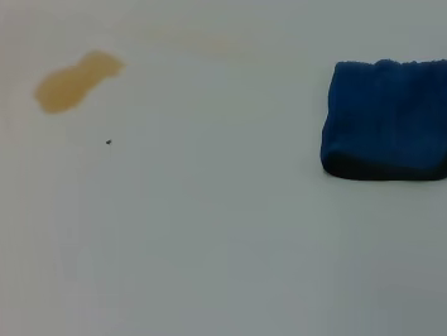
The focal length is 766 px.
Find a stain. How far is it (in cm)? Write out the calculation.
Position in the image: (77, 81)
Opposite edges: (39, 105), (114, 55)
Span in the image = √((114 - 39)² + (105 - 55)²) = 90 px
True span ≈ 7.4 cm
Depth = focal length × true span / span in the image = 766 × 7.4 / 90 = 63.0 cm
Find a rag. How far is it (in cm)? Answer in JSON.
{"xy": [397, 119], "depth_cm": 58.6}
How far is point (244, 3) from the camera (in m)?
0.673
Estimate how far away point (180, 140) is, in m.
0.595
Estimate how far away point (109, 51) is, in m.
0.648
